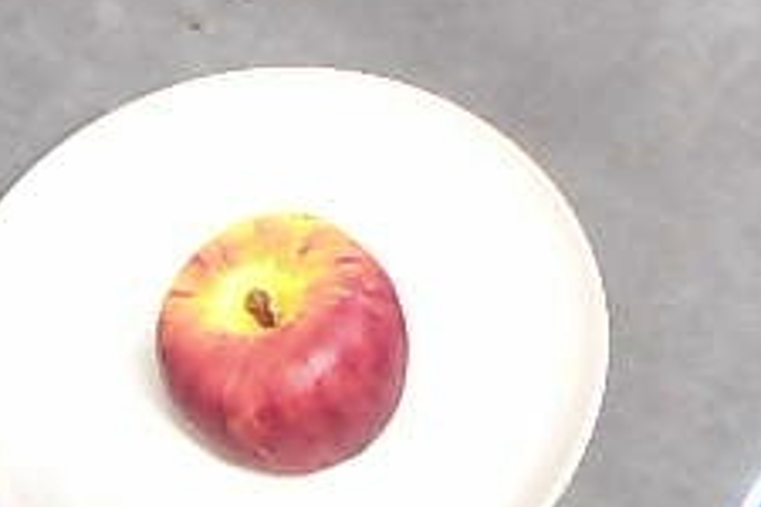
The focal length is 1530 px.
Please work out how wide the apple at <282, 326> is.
7.6 centimetres.
